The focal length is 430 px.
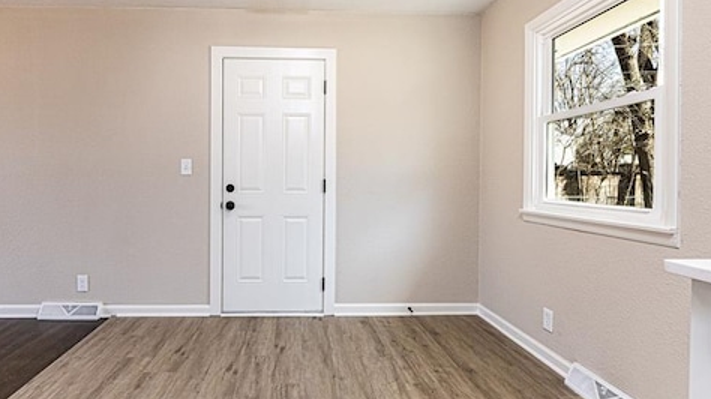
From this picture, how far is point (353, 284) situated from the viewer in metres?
3.59

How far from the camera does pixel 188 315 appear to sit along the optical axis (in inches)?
132

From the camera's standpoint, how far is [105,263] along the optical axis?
3267 mm

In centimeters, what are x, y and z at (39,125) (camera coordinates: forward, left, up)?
(317, 249, 59)

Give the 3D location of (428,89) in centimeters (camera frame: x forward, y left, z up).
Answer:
(364, -58, 90)

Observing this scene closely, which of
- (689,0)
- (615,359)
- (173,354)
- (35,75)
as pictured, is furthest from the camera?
(35,75)

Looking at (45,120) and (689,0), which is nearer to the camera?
(689,0)

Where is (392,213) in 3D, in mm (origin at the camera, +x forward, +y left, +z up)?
(3620, -287, -116)

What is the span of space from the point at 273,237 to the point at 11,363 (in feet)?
6.17

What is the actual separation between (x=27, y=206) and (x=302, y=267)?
7.33ft

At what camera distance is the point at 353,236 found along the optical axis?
3584 millimetres

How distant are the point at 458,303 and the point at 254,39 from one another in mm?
2718

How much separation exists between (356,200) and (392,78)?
3.39 feet

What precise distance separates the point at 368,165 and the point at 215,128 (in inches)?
49.9

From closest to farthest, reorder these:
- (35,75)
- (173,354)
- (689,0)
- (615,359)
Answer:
(689,0) → (615,359) → (173,354) → (35,75)

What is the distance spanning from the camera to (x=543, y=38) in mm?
2881

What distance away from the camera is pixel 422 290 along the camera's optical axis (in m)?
3.67

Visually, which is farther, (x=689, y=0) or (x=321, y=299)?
(x=321, y=299)

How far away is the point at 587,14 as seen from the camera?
2460 millimetres

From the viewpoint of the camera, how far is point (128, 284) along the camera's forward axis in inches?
130

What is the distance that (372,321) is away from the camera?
3.44 meters

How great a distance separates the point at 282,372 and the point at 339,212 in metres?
1.45
